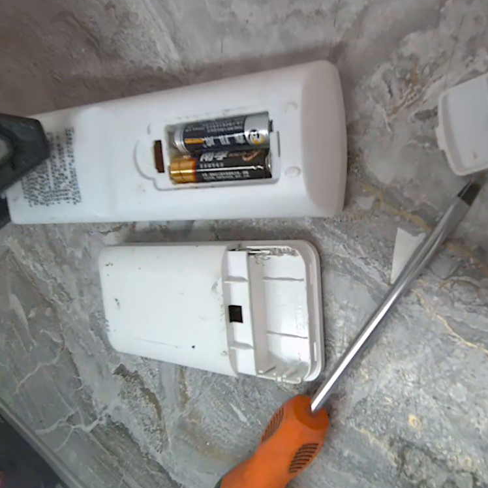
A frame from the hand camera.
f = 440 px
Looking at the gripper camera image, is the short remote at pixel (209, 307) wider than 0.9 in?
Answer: Yes
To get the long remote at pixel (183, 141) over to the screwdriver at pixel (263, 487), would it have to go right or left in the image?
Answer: Right
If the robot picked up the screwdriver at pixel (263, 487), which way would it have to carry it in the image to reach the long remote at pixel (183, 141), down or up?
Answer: Up
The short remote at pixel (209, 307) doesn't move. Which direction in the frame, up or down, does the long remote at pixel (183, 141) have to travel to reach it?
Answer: Down
